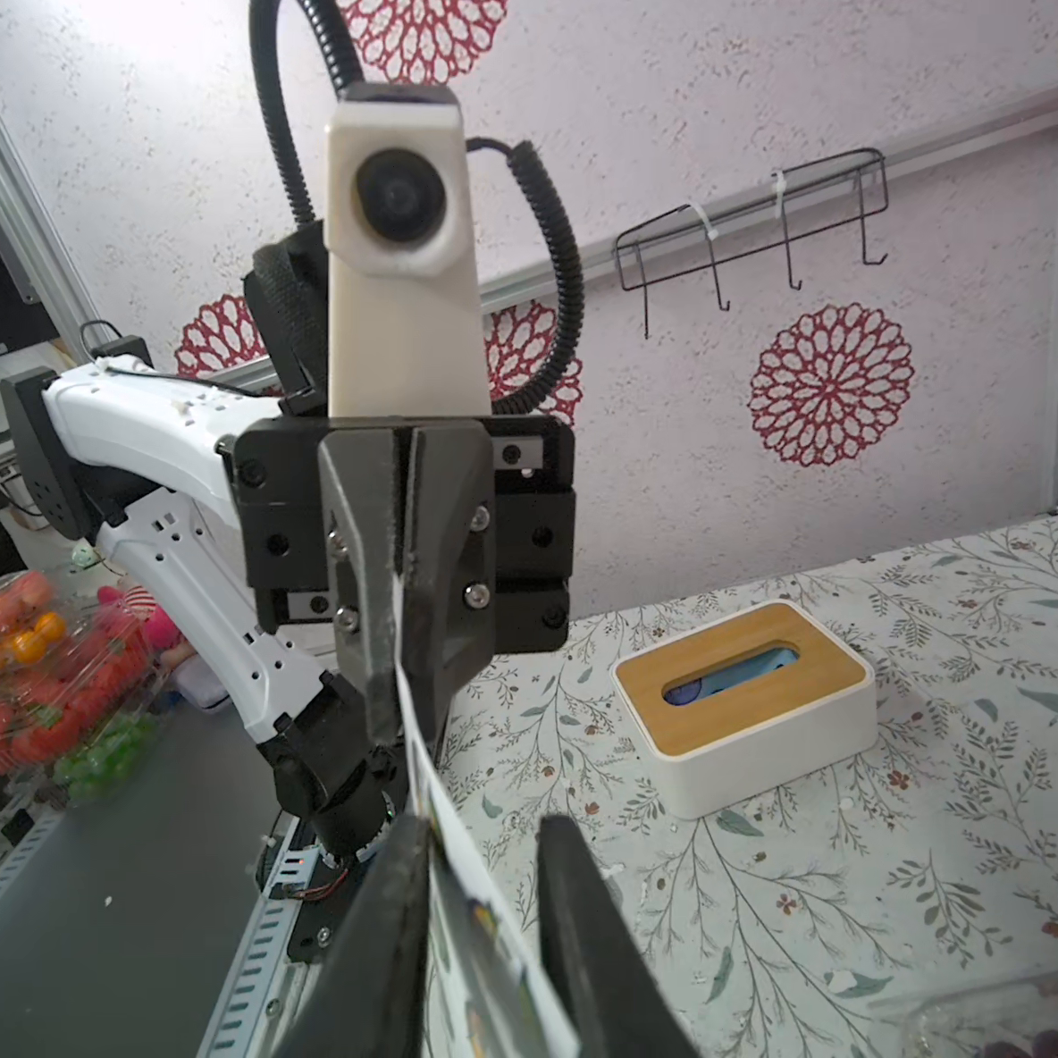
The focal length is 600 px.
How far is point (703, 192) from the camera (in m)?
0.600
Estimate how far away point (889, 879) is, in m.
0.385
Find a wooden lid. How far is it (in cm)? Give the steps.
Pixel: (684, 728)
Edge pixels: (638, 714), (830, 636)
Size in pixels = sqrt((830 - 638)**2 + (714 - 636)**2) = 207 px
Real size ~ 17.1 cm
Depth = focal length * real size / size in pixels = 600 * 17.1 / 207 = 49.6 cm
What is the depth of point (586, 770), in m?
0.534
